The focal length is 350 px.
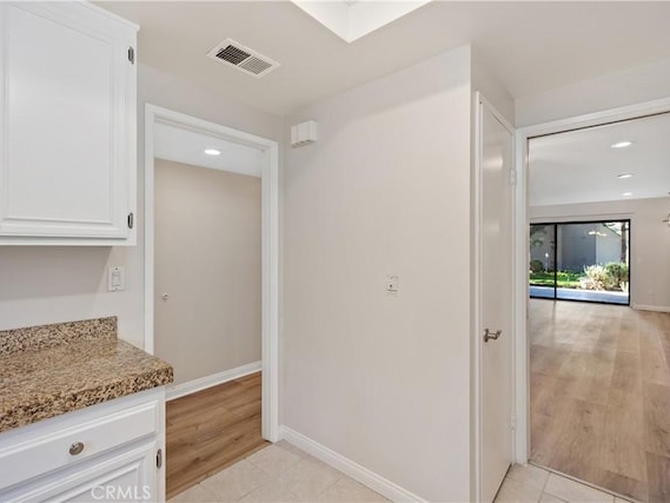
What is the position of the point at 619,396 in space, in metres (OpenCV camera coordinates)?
(2.70, 1.37, 3.20)

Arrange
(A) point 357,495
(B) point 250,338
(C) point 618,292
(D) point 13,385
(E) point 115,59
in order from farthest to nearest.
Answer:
(C) point 618,292 → (B) point 250,338 → (A) point 357,495 → (E) point 115,59 → (D) point 13,385

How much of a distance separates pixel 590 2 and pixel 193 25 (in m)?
1.66

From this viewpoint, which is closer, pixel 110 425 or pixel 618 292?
pixel 110 425

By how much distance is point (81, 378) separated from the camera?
122 centimetres

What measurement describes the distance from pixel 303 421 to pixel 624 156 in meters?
4.72

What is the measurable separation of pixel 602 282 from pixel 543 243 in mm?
1683

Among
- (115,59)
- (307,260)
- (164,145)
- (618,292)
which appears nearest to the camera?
(115,59)

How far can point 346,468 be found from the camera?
2155 mm

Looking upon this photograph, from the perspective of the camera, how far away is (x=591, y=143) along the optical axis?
355 cm

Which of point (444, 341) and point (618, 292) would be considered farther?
point (618, 292)

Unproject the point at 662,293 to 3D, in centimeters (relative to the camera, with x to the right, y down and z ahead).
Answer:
(725, 94, 745)

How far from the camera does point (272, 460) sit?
7.62 ft

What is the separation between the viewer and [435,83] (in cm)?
175

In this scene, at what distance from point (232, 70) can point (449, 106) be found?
1.19m

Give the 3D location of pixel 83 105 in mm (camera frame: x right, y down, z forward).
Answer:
(-979, -569, 1387)

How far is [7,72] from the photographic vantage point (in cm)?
123

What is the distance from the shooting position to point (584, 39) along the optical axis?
5.15ft

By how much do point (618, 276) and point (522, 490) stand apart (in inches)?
350

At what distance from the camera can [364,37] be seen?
5.28 feet

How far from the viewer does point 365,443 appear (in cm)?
207

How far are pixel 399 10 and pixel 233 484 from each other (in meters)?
2.64

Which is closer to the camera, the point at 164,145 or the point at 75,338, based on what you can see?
the point at 75,338
